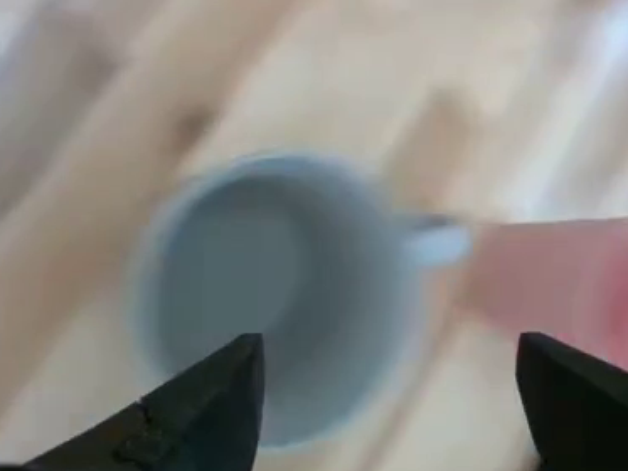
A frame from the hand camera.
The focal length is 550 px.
Prompt: You're trying to reach the grey mug at (276, 293). Move left or right?
(1) right
(2) left
Response: 2

Prompt: I need the approach-axis distance from the fingertips to the grey mug at (276, 293).
(1) 2.7 in
(2) 3.9 in
(3) 5.8 in
Response: 3

